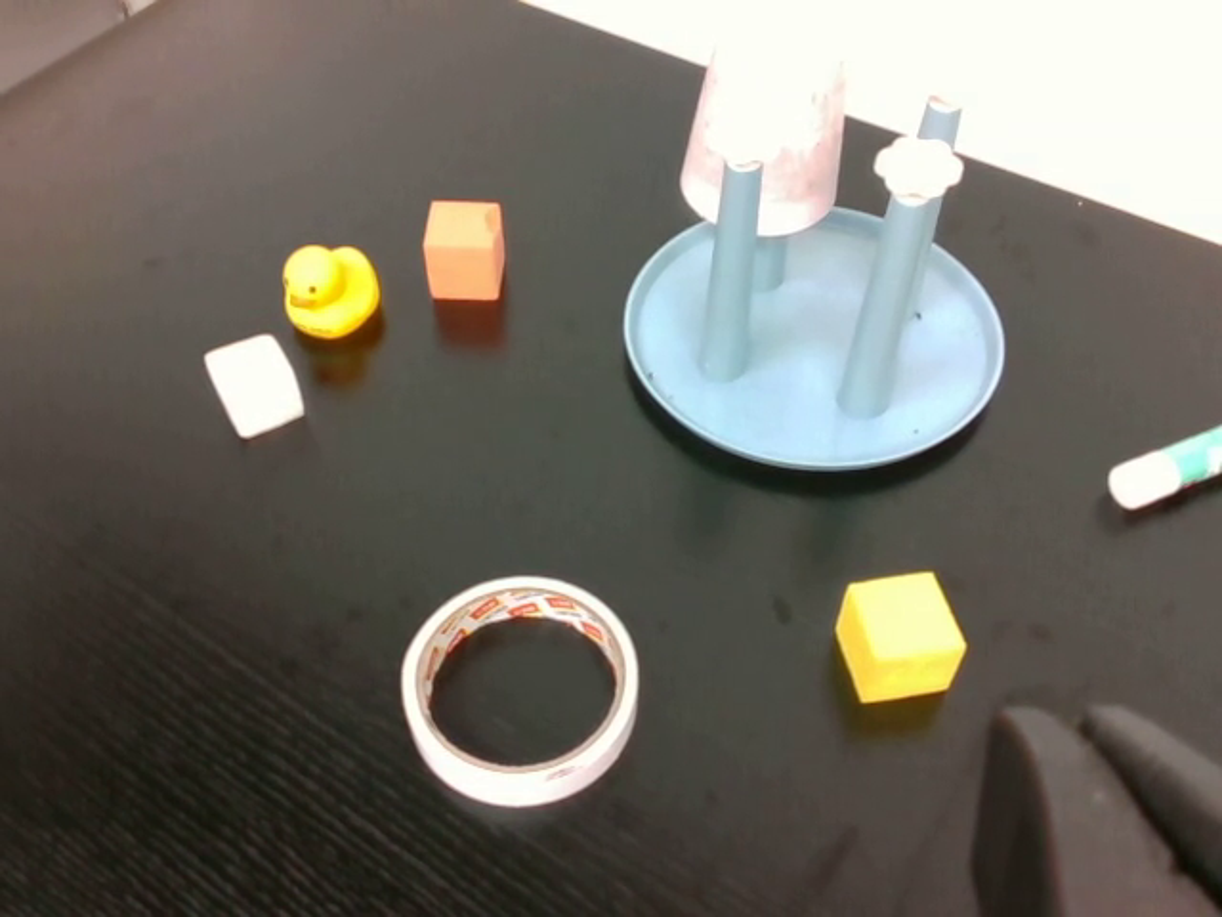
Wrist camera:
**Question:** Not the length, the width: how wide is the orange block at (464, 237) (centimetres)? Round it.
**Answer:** about 4 centimetres

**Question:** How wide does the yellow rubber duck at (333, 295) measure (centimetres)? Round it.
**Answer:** about 5 centimetres

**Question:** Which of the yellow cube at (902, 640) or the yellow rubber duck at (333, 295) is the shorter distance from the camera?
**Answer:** the yellow cube

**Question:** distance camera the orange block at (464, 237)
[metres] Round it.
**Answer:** about 0.62 metres

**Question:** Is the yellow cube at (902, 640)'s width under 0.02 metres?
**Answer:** no

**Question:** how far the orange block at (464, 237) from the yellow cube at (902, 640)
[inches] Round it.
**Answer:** about 13 inches

